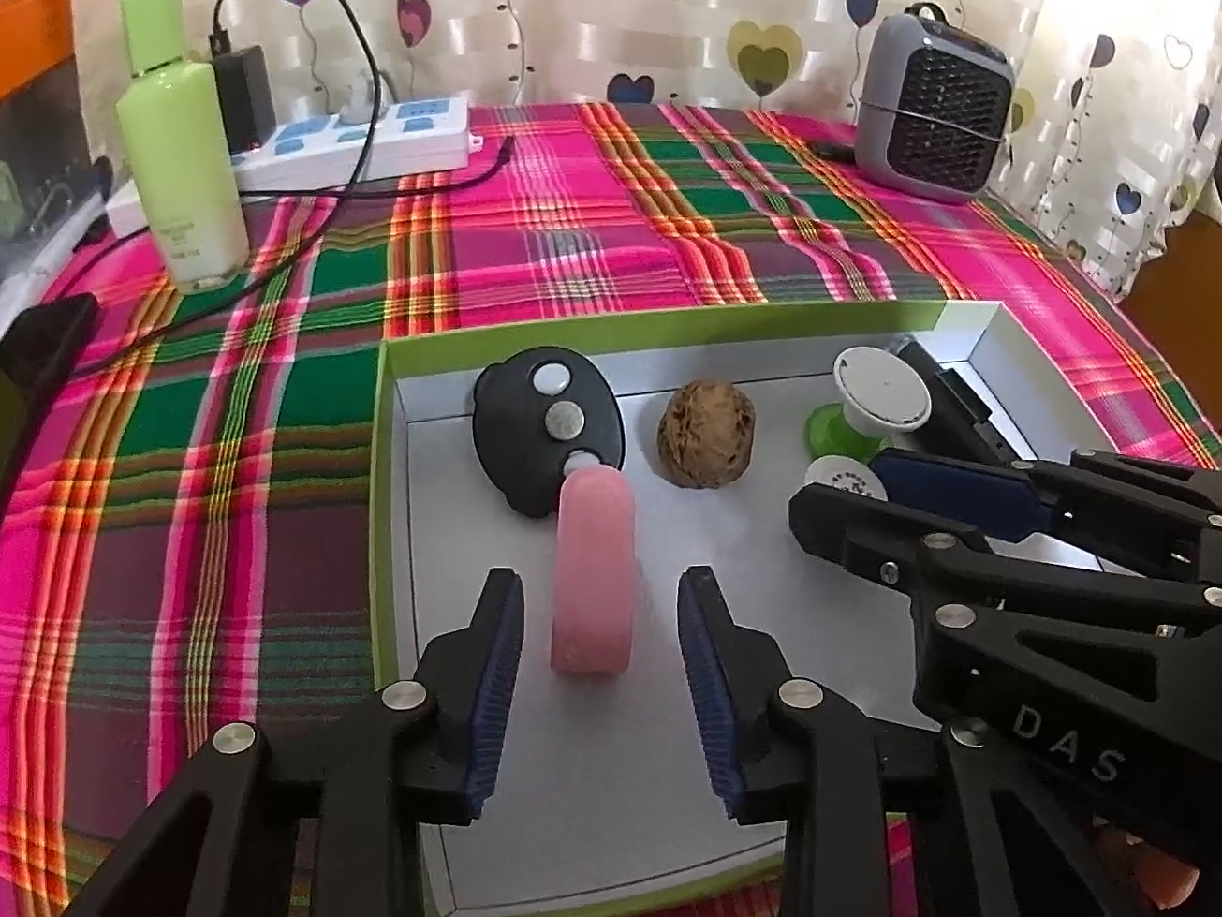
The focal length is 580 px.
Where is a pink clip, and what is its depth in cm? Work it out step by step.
Pixel: (592, 570)
Opposite edges: (594, 677), (600, 465)
Size in the image = √((600 - 594)² + (677 - 465)²) = 212 px
Real size ≈ 4.9 cm
Depth = focal length · real size / size in the image = 580 · 4.9 / 212 = 13.4 cm
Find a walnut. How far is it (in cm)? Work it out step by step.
Pixel: (707, 433)
Opposite edges: (706, 379), (706, 488)
Size in the image = 488 - 379 = 109 px
Real size ≈ 3.0 cm
Depth = focal length · real size / size in the image = 580 · 3.0 / 109 = 16.0 cm
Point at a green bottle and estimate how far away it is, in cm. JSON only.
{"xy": [179, 157], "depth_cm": 17.5}
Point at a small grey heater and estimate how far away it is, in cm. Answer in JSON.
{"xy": [937, 110], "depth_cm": 28.9}
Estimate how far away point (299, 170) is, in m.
0.275
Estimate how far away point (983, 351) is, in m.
0.209
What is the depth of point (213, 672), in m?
0.120
